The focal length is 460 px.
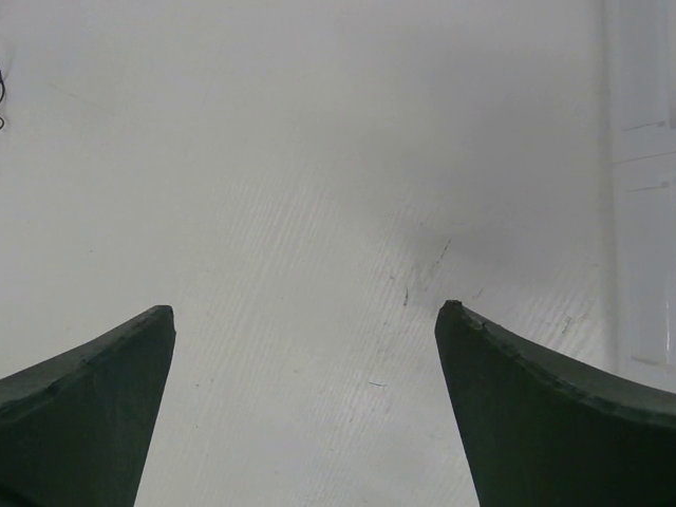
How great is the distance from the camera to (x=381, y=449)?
0.340 meters

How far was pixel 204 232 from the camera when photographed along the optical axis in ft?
1.255

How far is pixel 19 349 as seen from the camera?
1.554 feet

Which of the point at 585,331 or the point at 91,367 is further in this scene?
the point at 585,331

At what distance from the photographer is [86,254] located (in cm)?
43.1

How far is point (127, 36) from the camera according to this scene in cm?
40.1

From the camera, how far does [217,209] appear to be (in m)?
0.378

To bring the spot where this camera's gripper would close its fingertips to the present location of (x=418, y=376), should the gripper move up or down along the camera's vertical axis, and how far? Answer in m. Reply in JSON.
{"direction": "down", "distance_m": 0.068}

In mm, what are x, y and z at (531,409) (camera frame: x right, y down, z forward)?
(37, 30, 89)

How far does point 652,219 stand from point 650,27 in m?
0.106

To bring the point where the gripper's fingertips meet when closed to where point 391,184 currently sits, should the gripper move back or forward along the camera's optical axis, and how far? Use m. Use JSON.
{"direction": "forward", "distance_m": 0.178}

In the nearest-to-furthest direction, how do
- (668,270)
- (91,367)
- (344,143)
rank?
1. (91,367)
2. (668,270)
3. (344,143)

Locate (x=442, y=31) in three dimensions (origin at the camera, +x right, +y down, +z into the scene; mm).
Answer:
(69, -149, 311)

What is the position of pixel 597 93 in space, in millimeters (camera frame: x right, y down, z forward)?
(155, -96, 282)

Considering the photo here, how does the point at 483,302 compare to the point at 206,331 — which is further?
the point at 206,331

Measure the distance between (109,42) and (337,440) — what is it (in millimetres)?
404

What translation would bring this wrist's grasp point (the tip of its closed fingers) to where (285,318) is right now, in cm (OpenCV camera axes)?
(-3.1, 3.3, 21.2)

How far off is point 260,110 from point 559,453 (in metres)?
0.331

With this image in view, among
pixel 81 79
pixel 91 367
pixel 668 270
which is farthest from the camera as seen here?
pixel 81 79

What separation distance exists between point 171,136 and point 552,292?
1.055 feet

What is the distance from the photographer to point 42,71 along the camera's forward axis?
1.442 ft

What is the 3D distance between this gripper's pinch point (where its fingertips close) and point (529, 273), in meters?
0.201

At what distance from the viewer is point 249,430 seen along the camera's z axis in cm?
37.8

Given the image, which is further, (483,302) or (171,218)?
(171,218)

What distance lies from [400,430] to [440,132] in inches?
8.40

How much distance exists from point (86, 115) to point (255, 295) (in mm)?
247

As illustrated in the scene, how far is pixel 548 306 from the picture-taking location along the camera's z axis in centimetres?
29.7
